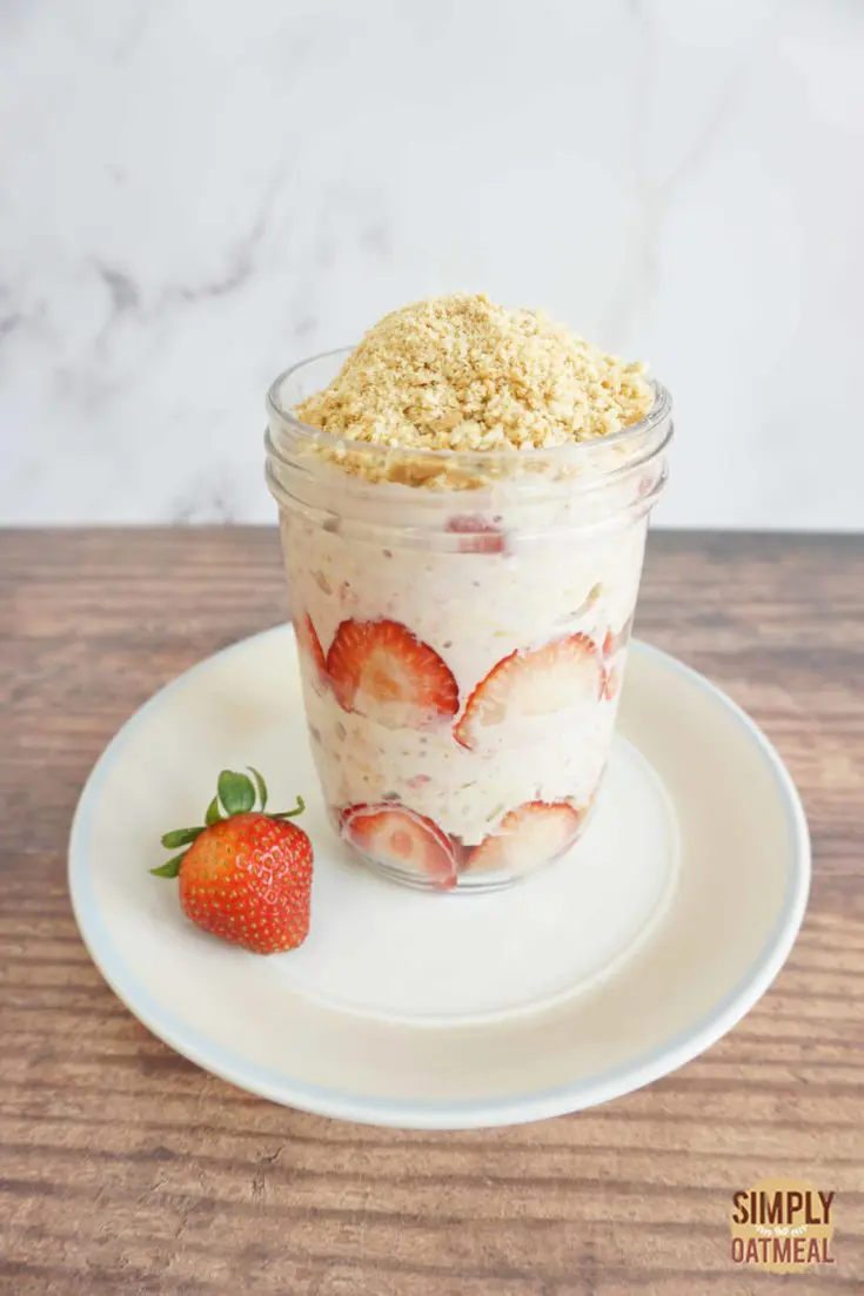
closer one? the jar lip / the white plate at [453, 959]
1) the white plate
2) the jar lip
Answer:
2
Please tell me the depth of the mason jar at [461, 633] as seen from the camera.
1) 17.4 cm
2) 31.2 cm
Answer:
2
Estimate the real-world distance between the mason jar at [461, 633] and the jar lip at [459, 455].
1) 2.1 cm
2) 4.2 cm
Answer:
2
